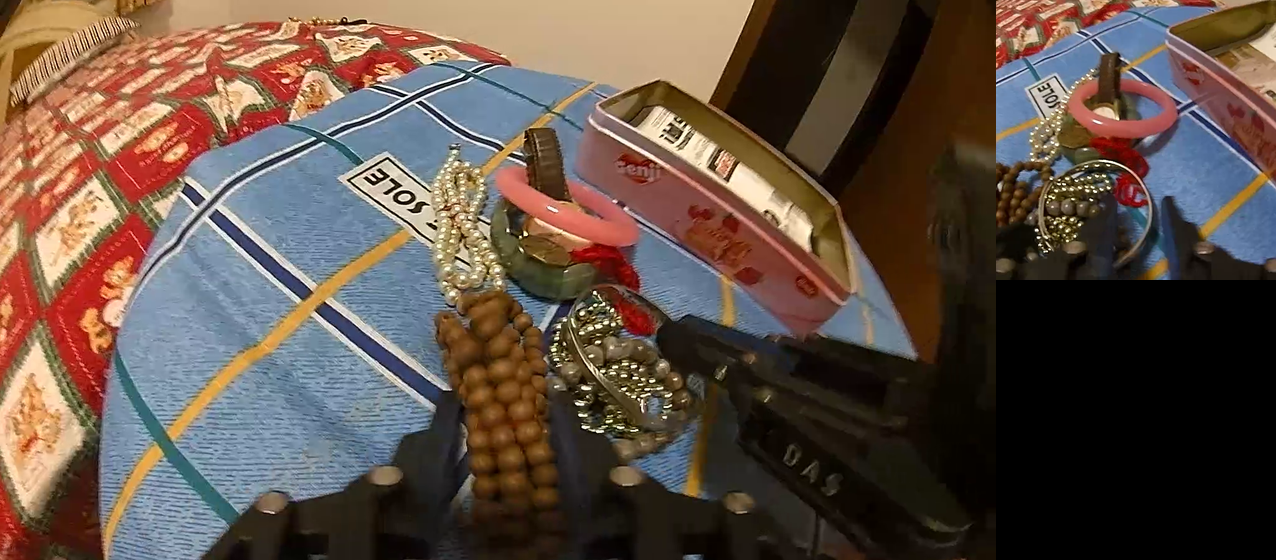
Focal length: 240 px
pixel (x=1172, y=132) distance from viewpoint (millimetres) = 163
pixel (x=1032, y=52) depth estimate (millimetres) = 313
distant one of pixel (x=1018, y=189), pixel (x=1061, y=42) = pixel (x=1061, y=42)
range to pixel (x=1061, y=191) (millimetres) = 131
